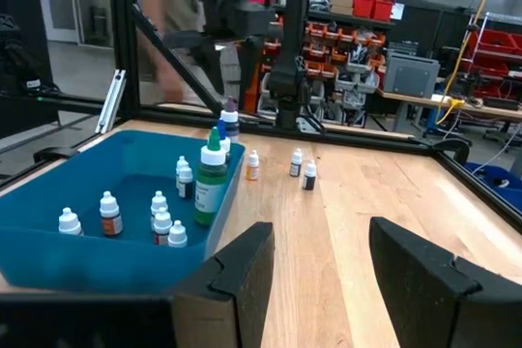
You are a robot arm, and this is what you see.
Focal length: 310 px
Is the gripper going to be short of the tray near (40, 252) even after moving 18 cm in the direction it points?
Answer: No
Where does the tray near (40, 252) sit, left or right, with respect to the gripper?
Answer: My answer: left.
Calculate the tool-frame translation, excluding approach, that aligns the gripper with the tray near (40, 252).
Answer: Move 19.8 cm to the left and 7.8 cm down.
